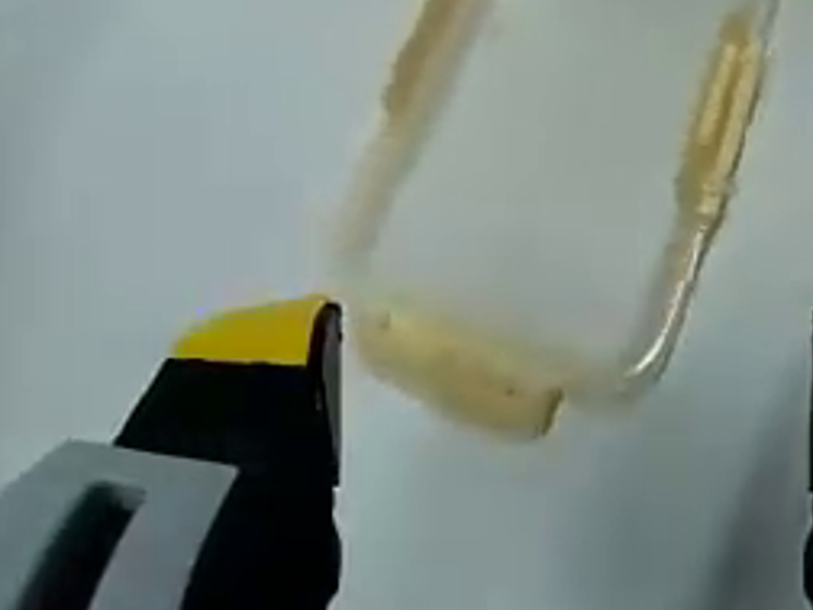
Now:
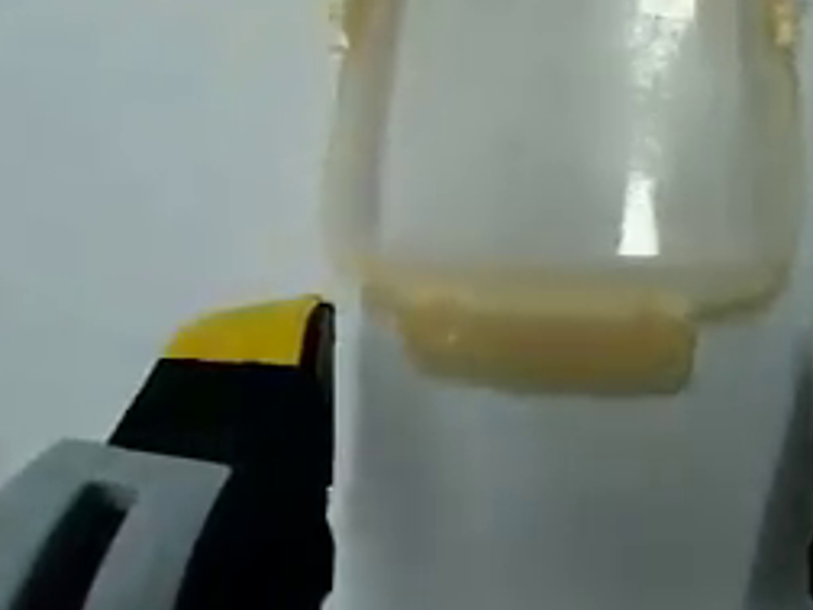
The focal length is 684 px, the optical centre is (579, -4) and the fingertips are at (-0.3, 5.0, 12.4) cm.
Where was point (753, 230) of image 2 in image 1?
[633, 341]
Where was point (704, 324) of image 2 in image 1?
[569, 403]
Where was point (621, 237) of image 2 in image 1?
[539, 319]
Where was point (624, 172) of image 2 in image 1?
[561, 273]
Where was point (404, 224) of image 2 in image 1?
[387, 267]
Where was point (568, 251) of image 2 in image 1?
[497, 318]
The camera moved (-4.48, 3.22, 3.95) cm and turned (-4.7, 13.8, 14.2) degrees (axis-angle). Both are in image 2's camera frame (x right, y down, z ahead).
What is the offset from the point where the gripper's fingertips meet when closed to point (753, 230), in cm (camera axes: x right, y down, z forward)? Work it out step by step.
Same point in image 1: (633, 341)
Lens distortion: significant, but it mostly cancels in the depth
Corrected for the turn = (633, 341) rotated by (4.7, -13.8, -14.2) degrees = (543, 270)
Disparity in x = 543 - 753 = -210 px
Pixels from centre = 543 - 579 = -36 px
Depth = (focal length * move right - pixels from centre * move ahead) / disparity = (684 * (-4.48) - (-36) * 3.95) / (-210) = (-3064.32 - (-142.2)) / (-210) = -2922.12 / (-210) = 13.9 cm
Right of the camera ~ 3.8 cm
Down from the camera ~ 5.1 cm
Offset = (right, down, depth) - fingertips = (3.8, 5.1, 13.9) - (-0.3, 5.0, 12.4) = (4.1, 0.1, 1.5) cm
Would the fingertips close on that exact spot? maybe
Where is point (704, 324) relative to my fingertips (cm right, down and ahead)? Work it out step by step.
Same point in image 1: (569, 403)
Lens distortion: significant, but it mostly cancels in the depth
Corrected for the turn = (569, 403) rotated by (4.7, -13.8, -14.2) degrees = (499, 347)
Disparity in x = 499 - 704 = -205 px
Pixels from centre = 499 - 579 = -80 px
Depth = (focal length * move right - pixels from centre * move ahead) / disparity = (684 * (-4.48) - (-80) * 3.95) / (-205) = (-3064.32 - (-316)) / (-205) = -2748.32 / (-205) = 13.4 cm
Right of the camera ~ 2.7 cm
Down from the camera ~ 7.1 cm
Offset = (right, down, depth) - fingertips = (2.7, 7.1, 13.4) - (-0.3, 5.0, 12.4) = (3.0, 2.1, 1.0) cm
Would the fingertips close on that exact spot? no
